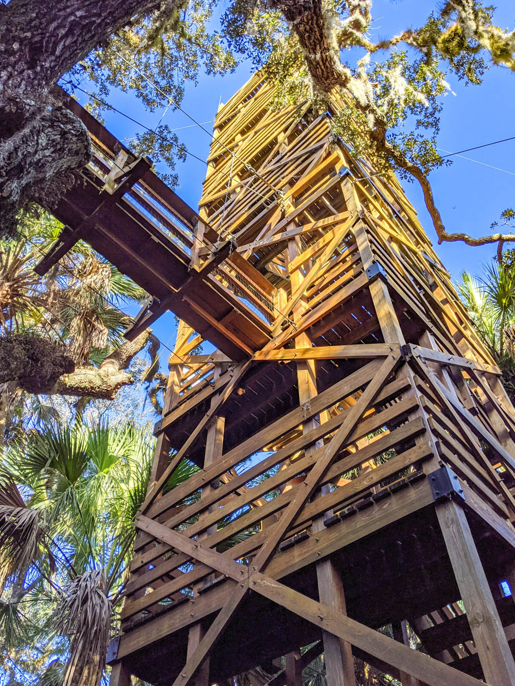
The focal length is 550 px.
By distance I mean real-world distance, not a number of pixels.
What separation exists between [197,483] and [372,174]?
5.54 m

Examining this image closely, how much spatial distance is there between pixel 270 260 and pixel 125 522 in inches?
202

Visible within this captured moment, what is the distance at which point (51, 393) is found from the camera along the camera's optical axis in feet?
30.3

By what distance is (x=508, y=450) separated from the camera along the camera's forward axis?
6.68 metres

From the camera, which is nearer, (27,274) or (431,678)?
(431,678)

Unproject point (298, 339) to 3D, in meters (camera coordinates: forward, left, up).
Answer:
(6.90, -0.52, 0.04)

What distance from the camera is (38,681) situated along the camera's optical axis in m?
10.9

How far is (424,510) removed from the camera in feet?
13.5

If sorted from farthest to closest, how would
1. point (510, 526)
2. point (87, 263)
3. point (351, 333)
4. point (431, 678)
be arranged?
point (87, 263)
point (351, 333)
point (510, 526)
point (431, 678)

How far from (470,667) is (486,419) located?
2.77 meters

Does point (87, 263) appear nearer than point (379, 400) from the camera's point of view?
No

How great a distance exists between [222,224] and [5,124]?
7694mm

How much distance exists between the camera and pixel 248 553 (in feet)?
17.4

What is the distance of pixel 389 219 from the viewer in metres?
9.27

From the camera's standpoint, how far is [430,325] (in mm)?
6655

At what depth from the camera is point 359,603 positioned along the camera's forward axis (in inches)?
204

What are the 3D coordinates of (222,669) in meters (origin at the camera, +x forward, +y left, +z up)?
(5.81, 0.37, -3.48)

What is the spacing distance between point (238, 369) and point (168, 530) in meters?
2.20

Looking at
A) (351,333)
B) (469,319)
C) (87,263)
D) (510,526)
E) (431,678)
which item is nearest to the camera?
(431,678)

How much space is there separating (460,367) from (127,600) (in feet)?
15.2

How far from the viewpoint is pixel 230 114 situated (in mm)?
15581

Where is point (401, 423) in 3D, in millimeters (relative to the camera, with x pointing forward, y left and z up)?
(5147, -1345, -750)

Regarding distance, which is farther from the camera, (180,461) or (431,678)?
(180,461)
